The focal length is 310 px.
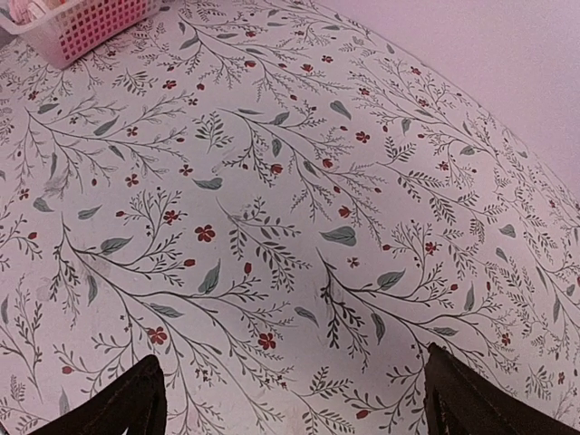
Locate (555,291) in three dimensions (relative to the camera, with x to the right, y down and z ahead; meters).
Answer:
(0.345, 0.099, 0.293)

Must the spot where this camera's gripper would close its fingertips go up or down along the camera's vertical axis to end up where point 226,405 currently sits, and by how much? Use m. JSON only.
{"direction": "down", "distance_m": 0.094}

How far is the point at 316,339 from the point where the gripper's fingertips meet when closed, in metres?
0.153

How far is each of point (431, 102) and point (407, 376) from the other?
35.2 centimetres

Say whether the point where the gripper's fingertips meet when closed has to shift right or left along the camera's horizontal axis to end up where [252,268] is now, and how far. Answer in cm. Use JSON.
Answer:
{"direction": "left", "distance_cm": 3.4}

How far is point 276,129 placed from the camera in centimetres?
32.0

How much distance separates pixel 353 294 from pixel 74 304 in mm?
244

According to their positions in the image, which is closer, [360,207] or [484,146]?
[360,207]

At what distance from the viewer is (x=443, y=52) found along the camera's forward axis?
39.8cm

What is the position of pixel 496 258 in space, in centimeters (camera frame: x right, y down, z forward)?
(23.4, 4.9, 29.7)

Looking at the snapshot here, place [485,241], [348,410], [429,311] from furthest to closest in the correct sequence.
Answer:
1. [485,241]
2. [429,311]
3. [348,410]

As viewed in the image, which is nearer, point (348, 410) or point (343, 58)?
point (348, 410)

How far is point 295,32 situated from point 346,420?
48.5 cm

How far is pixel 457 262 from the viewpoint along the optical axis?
0.942 feet

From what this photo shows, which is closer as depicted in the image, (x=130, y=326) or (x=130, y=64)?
(x=130, y=326)

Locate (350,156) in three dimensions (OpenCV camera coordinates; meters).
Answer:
(0.062, -0.062, 0.319)

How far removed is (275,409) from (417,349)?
0.133 meters

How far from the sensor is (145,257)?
9.51 inches

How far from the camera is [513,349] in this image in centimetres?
25.4

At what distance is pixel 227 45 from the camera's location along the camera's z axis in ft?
1.220

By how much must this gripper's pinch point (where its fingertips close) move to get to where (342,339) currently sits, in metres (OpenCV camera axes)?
(0.041, 0.050, 0.146)

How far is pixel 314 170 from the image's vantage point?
0.305 meters

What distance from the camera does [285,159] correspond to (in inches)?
11.99

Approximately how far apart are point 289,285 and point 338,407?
0.366ft

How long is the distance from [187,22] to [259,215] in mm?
341

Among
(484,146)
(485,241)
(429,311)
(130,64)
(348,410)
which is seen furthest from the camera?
(484,146)

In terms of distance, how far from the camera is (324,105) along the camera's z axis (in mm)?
346
